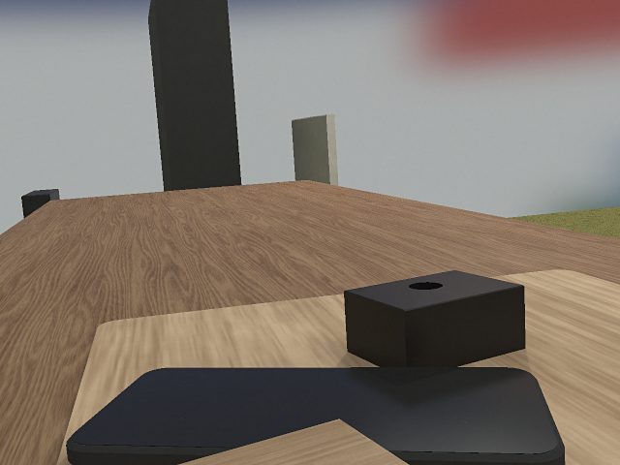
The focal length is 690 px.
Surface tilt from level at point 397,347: 90 degrees
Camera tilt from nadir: 82 degrees
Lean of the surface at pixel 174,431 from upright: 90 degrees
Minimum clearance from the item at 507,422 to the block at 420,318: 6 mm
